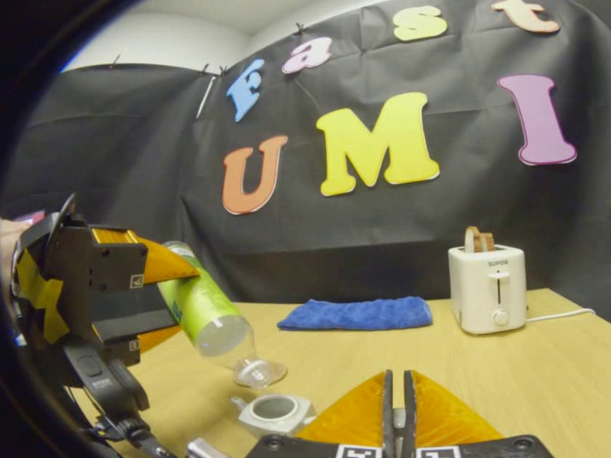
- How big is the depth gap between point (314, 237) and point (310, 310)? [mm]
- 130 mm
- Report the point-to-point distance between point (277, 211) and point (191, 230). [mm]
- 516 mm
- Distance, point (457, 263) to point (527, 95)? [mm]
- 529 mm
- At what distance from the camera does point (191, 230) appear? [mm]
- 1156 mm
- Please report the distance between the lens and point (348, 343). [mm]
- 460 mm
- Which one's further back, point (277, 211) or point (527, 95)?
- point (277, 211)
